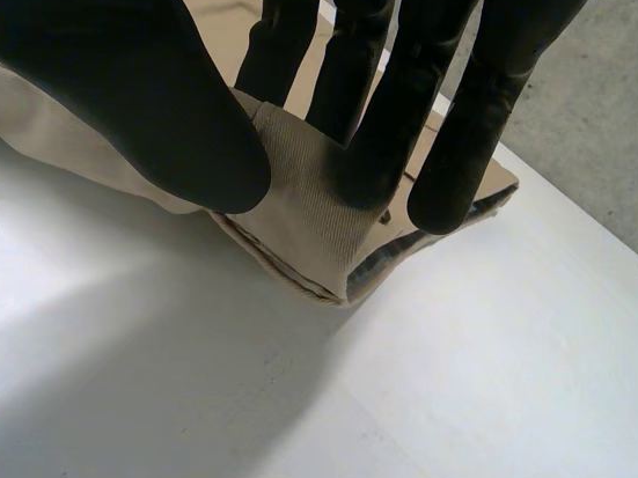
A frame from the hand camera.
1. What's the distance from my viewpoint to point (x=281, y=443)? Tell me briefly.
The distance from the camera to point (x=281, y=443) is 164 millimetres.
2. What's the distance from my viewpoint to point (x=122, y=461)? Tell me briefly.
The distance from the camera to point (x=122, y=461) is 133 millimetres.
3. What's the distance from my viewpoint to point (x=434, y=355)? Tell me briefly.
The distance from the camera to point (x=434, y=355) is 242 millimetres.
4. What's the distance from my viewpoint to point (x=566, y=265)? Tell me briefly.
The distance from the camera to point (x=566, y=265) is 432 millimetres.
